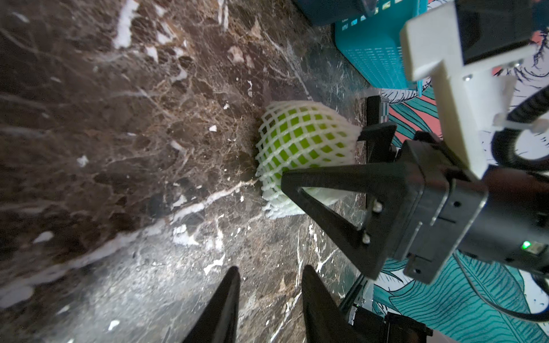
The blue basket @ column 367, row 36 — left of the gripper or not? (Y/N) N
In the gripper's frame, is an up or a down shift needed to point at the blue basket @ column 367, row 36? Move up.
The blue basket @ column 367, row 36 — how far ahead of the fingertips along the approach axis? Around 9.6 in forward.
